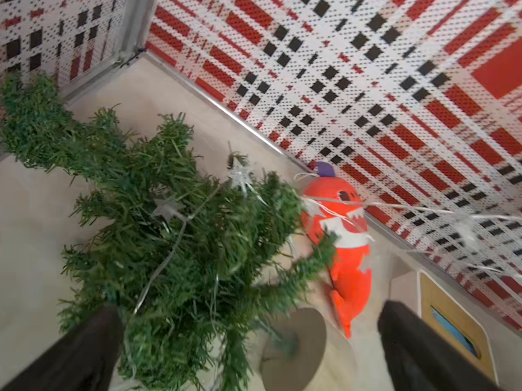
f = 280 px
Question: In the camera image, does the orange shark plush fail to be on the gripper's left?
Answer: yes

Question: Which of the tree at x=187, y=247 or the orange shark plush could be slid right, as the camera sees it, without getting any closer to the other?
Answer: the orange shark plush

